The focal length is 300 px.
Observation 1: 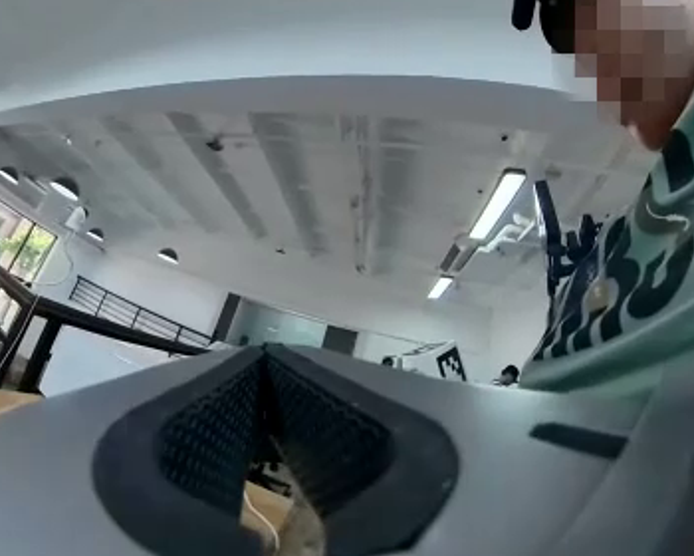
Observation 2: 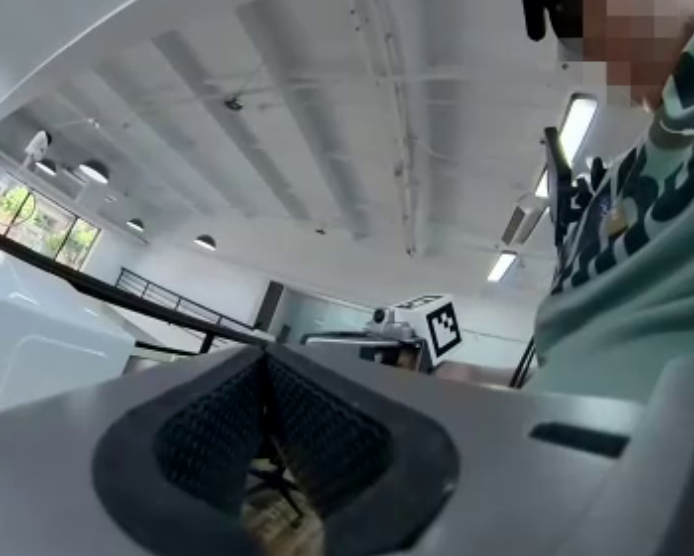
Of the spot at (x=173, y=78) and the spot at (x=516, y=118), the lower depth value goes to the spot at (x=516, y=118).
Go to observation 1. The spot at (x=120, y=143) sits 3.84 metres from the camera.
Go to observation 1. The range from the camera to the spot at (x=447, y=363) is 0.40 metres.
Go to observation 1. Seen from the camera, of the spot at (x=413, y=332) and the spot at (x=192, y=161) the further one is the spot at (x=413, y=332).
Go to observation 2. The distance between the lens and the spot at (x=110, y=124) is 3.82 metres.
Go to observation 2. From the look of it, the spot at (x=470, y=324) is 5.87 metres from the camera.
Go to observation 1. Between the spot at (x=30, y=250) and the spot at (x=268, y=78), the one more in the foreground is the spot at (x=268, y=78).
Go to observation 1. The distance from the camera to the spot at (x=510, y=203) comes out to 2.65 metres.
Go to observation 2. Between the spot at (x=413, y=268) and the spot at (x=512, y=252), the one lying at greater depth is the spot at (x=413, y=268).
